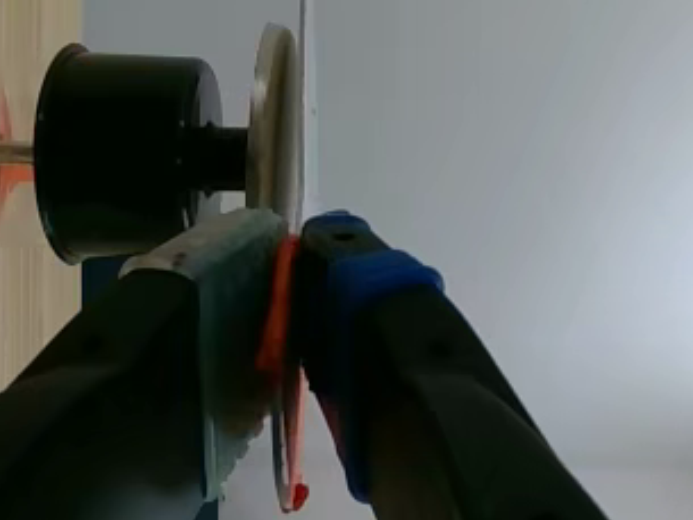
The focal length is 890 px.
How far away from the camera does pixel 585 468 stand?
9.167ft

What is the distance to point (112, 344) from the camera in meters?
0.092

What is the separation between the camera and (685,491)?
9.047ft

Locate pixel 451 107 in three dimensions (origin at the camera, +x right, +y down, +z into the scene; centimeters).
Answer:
(17.0, -24.8, 143.4)

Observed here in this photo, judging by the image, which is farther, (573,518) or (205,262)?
(205,262)

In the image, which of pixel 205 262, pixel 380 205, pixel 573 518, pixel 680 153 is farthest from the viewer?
pixel 380 205

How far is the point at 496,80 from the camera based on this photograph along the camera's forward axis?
54.14 inches

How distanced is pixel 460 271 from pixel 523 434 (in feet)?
5.926

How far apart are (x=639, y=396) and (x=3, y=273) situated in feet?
7.130

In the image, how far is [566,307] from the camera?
1980mm

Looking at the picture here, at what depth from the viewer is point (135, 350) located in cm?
9.0

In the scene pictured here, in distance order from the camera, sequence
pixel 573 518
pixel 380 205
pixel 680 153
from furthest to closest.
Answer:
pixel 380 205 > pixel 680 153 > pixel 573 518

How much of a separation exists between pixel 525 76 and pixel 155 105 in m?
1.283

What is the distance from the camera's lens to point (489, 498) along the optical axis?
7.0 cm

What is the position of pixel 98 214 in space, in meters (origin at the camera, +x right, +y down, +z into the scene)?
(-0.041, -0.008, 0.150)

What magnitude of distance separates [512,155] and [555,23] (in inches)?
12.12

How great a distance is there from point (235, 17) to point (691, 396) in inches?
65.60

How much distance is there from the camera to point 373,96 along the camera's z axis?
1421 millimetres

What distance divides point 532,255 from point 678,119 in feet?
1.518

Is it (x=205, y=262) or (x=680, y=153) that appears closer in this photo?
(x=205, y=262)

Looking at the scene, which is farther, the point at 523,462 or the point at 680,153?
the point at 680,153

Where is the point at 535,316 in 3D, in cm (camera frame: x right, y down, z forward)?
(43.0, 12.8, 202.1)

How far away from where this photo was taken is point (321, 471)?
291.6 cm
